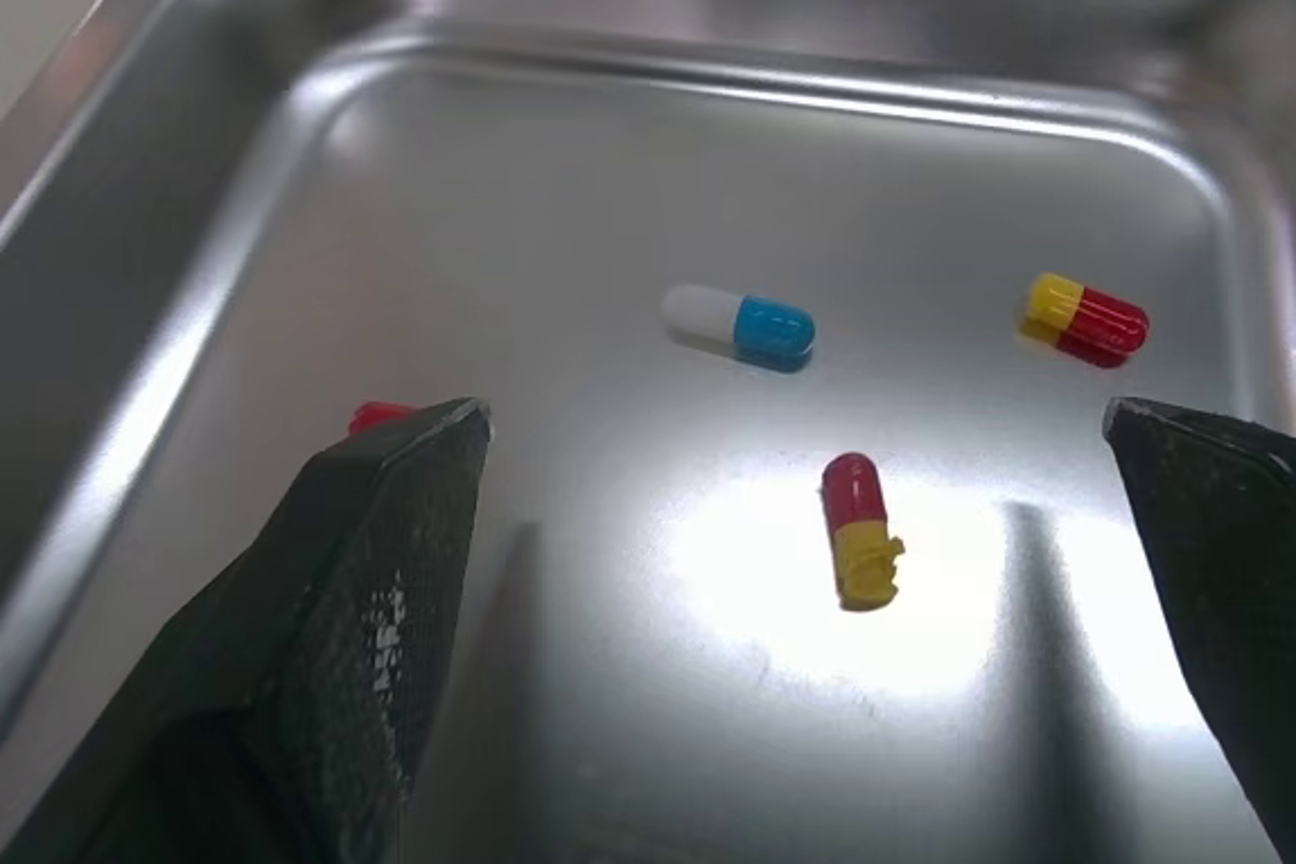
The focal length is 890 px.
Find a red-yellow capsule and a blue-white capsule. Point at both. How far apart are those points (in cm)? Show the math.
Red-yellow capsule: at (1091, 319), depth ≈ 12.9 cm
Blue-white capsule: at (764, 330), depth ≈ 13.0 cm
Offset in the image plane ≈ 4.8 cm
Depth offset = 13.0 - 12.9 = 0.1 cm
Distance = √(offset in the image plane² + depth offset²) = √(4.8² + 0.1²) = 4.8 cm
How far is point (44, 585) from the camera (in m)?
0.120
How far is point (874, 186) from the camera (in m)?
0.153
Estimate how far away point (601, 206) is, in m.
0.154
